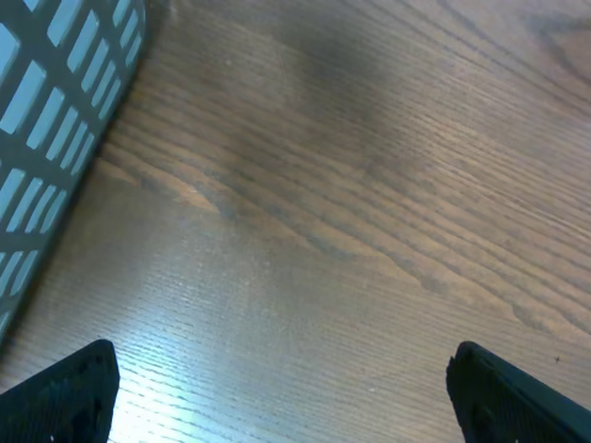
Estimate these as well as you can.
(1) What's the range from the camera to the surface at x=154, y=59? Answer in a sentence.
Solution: From the viewpoint of this photo, the surface at x=154, y=59 is 0.287m away.
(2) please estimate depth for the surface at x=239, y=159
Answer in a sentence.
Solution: The surface at x=239, y=159 sits 0.291m from the camera.
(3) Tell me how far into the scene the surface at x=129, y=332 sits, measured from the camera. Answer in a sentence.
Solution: The camera is separated from the surface at x=129, y=332 by 0.266m.
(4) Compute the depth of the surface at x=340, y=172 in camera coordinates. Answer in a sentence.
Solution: The distance between the camera and the surface at x=340, y=172 comes out to 0.305m.
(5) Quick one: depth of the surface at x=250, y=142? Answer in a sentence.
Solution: Relative to the camera, the surface at x=250, y=142 sits at a depth of 0.294m.
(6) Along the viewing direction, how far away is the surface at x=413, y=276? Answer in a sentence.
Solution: The distance between the lens and the surface at x=413, y=276 is 0.307m.
